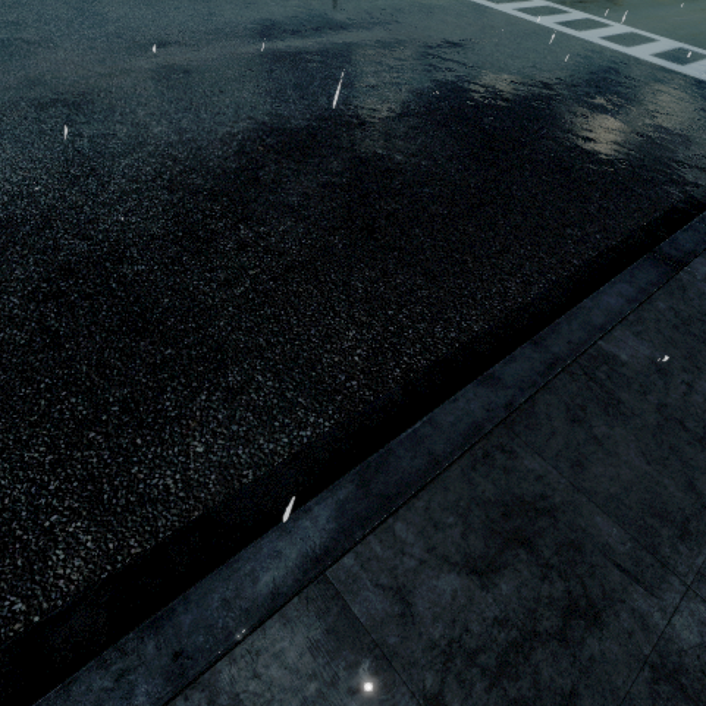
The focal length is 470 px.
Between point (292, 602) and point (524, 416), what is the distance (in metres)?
1.73

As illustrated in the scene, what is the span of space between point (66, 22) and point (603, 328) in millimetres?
10254

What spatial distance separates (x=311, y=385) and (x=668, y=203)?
5.22m

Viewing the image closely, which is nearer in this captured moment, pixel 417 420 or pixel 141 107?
pixel 417 420

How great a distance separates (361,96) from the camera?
7.20 metres

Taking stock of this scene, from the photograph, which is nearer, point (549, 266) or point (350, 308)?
point (350, 308)

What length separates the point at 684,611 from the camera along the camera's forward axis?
7.33ft

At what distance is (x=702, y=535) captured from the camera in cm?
248

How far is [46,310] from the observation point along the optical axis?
150 inches

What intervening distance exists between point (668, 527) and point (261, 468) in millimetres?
2373

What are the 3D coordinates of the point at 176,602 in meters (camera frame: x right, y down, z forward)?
(-0.77, 1.10, 2.24)

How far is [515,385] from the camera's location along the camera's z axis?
311cm

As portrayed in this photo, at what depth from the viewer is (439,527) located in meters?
2.49

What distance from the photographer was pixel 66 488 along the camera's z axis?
9.48 feet

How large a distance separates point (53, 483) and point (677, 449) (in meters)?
3.76

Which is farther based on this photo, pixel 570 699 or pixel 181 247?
pixel 181 247

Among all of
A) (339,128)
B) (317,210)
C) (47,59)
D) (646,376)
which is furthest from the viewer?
(47,59)

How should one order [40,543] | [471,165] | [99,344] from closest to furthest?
[40,543] < [99,344] < [471,165]

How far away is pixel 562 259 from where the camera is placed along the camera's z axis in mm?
4593

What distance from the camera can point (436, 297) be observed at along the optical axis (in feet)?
13.5

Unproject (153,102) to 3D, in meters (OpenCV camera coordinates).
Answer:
(-2.67, -3.43, 6.52)

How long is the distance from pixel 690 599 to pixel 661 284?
8.90 ft

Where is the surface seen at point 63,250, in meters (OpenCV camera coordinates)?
(-2.48, -0.91, 4.31)
